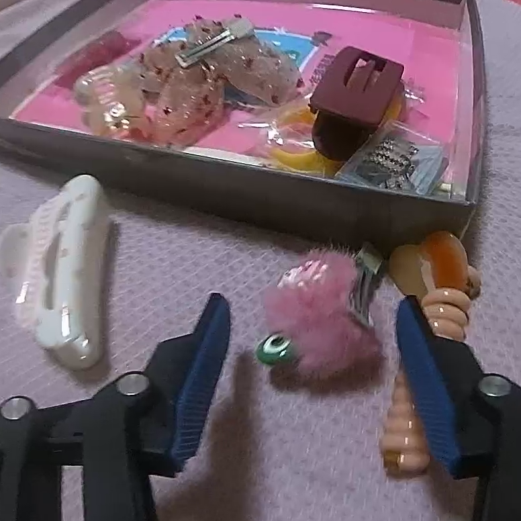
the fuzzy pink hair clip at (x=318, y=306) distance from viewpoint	12 centimetres.
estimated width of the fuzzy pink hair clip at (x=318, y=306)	3 centimetres.
